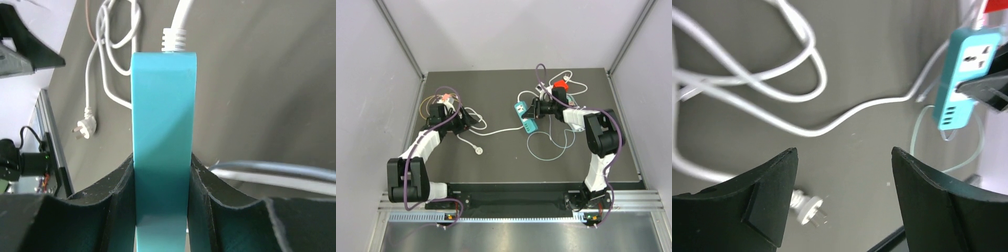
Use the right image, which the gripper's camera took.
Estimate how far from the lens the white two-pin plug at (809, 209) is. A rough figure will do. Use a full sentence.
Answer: The camera sees the white two-pin plug at (809, 209) at a depth of 0.22 m.
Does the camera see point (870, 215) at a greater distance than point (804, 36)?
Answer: yes
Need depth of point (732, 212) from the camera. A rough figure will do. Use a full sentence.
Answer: Point (732, 212) appears at a camera distance of 0.07 m.
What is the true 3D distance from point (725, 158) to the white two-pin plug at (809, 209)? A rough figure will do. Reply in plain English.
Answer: Straight-line distance, point (725, 158) to the white two-pin plug at (809, 209): 0.10 m.
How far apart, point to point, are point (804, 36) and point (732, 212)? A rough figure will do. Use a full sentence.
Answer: The direct distance between point (804, 36) and point (732, 212) works out to 0.18 m.
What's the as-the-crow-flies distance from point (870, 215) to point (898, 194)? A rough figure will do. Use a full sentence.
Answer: The distance of point (870, 215) from point (898, 194) is about 0.25 m.
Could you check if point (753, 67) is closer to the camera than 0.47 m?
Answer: yes
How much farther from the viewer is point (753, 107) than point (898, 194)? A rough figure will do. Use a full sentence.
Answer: Behind point (898, 194), at a greater camera distance, sits point (753, 107), by 0.06 m.
